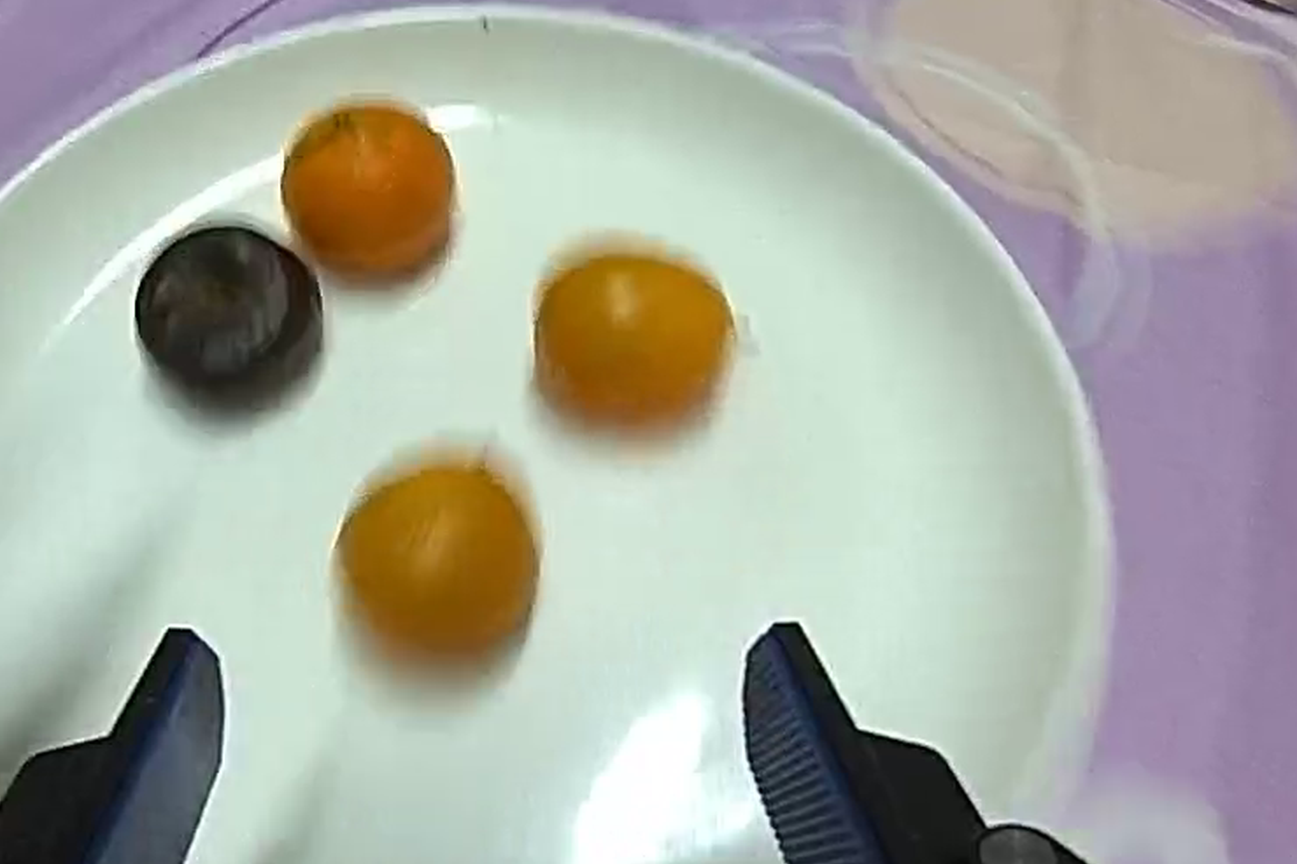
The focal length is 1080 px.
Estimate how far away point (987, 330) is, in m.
0.213
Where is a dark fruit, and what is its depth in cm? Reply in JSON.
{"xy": [228, 314], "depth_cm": 22.5}
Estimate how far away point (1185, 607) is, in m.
0.195
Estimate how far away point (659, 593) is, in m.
0.205
